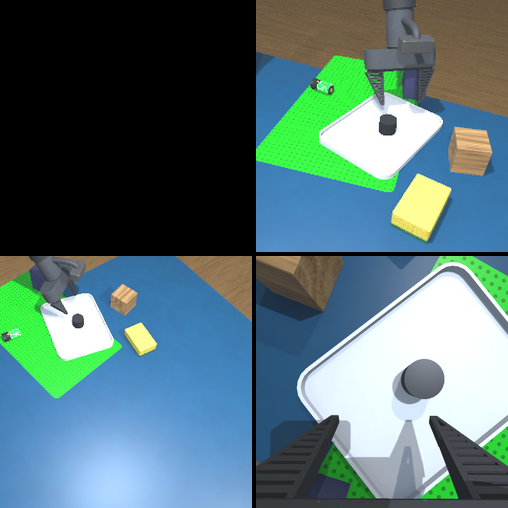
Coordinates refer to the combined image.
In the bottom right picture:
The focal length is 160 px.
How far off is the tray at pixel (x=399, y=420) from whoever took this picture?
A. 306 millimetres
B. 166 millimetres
B
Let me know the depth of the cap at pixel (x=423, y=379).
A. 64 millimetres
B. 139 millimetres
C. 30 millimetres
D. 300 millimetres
B
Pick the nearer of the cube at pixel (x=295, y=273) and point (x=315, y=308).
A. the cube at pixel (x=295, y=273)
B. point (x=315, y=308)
A
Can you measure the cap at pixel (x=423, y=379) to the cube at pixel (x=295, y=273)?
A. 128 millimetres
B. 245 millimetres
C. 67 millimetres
A
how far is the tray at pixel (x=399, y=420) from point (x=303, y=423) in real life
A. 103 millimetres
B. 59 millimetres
A
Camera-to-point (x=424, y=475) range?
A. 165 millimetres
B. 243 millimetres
A
